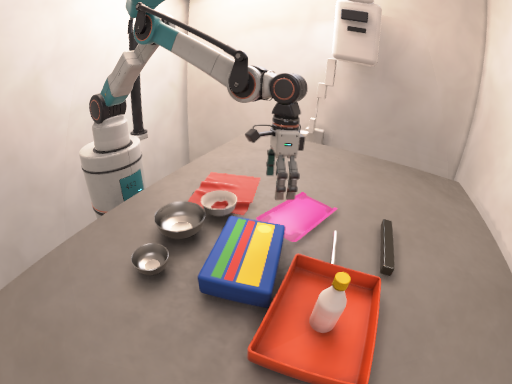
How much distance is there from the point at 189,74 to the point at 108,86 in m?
1.52

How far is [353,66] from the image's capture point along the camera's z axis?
4.903 feet

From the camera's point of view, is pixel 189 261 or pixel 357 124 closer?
pixel 189 261

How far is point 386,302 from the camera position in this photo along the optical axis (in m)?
0.49

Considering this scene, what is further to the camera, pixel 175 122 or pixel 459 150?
pixel 175 122

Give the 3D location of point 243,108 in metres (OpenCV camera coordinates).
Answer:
(-0.107, -0.712, 2.005)

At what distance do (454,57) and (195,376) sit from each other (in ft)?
6.89

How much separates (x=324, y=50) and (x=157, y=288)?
176.8 cm

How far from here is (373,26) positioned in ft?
3.50

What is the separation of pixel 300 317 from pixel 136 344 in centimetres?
34.1

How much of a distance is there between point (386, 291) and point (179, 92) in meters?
2.26

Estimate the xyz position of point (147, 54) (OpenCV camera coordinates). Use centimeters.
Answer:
(-35.5, -45.0, 66.0)

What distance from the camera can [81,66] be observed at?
115.0 centimetres

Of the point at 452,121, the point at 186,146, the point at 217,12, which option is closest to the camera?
the point at 452,121

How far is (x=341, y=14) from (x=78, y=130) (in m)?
1.79

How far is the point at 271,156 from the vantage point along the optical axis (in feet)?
2.17

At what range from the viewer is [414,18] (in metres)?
1.13

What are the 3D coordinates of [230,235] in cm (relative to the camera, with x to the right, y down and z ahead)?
(-6.4, 10.9, 60.6)

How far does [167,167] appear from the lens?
7.492 feet

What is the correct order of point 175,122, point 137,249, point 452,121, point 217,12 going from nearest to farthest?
point 137,249
point 452,121
point 217,12
point 175,122

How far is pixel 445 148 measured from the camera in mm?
1430

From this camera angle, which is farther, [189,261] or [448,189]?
[448,189]

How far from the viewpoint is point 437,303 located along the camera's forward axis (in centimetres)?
47.1
